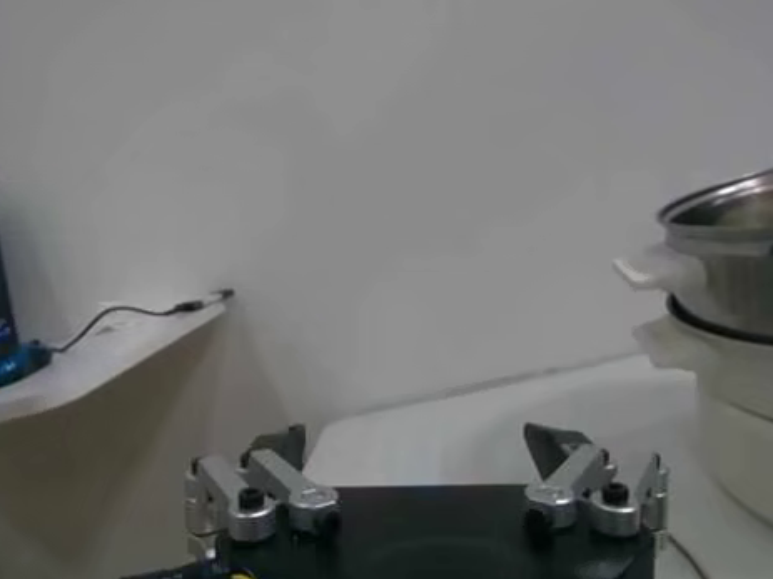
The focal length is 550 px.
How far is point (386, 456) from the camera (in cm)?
63.4
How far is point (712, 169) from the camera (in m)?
0.656
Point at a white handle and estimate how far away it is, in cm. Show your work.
Location: (658, 269)
Endpoints: (613, 263), (703, 271)
Span in pixels = sqrt((703 - 613)**2 + (271 - 263)**2) = 90 px
Actual span ~ 6.7 cm
Distance from the camera = focal length * actual span / span in pixels = 550 * 6.7 / 90 = 40.9 cm
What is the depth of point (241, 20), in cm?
68.7
